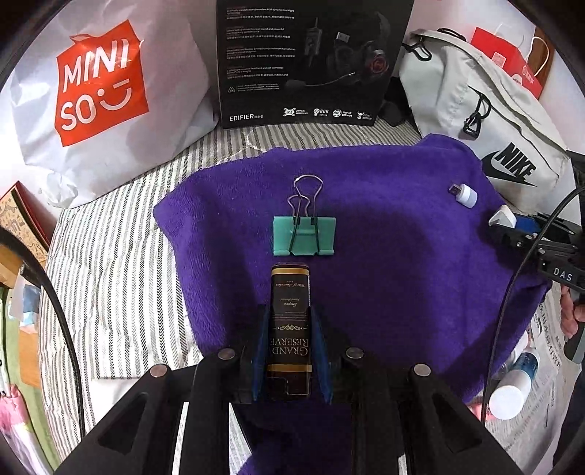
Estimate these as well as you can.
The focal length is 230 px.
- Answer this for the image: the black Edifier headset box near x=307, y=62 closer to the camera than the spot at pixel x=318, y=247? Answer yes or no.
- no
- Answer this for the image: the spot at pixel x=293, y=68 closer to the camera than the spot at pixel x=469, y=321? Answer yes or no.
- no
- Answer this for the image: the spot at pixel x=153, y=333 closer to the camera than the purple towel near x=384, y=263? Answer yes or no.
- yes
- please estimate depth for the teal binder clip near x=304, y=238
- 146 millimeters
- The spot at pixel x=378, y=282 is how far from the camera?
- 148 millimeters
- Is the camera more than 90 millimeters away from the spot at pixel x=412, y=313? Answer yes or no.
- yes
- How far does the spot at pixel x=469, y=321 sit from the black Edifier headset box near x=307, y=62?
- 293 millimeters
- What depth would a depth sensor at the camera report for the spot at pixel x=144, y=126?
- 135 millimeters
